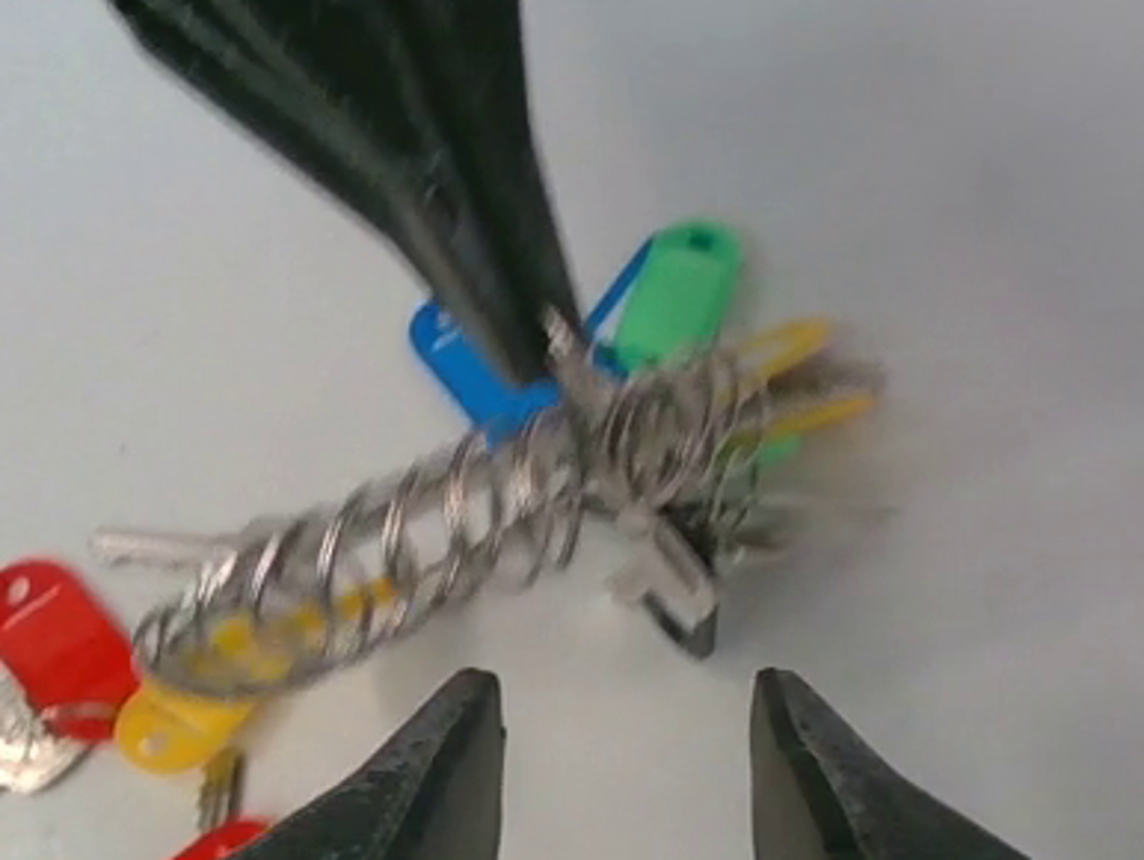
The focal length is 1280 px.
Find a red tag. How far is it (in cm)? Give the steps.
Position in the image: (57, 639)
Edges: (17, 681), (111, 614)
Apparent size = √((111 − 17)² + (681 − 614)²) = 115 px
Physical size ≈ 2.3 cm
Distance from the camera = focal length × physical size / apparent size = 1280 × 2.3 / 115 = 25.6 cm
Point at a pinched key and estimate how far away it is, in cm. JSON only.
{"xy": [13, 757], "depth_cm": 26.0}
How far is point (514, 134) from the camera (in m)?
0.160
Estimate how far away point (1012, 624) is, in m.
0.281
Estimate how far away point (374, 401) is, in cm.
29.9
